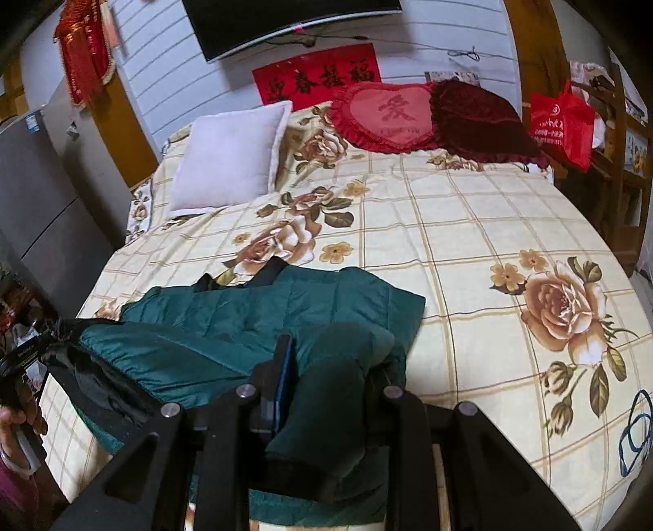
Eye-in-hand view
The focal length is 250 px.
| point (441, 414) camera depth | 0.069 metres. |
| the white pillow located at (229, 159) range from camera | 0.665 metres. |
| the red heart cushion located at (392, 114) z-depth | 0.710 metres. |
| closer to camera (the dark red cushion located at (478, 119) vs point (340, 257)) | Point (340, 257). |
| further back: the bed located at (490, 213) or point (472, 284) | The bed located at (490, 213). |
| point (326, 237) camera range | 0.447 metres. |
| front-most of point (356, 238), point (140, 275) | Point (356, 238). |
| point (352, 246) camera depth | 0.408 metres. |
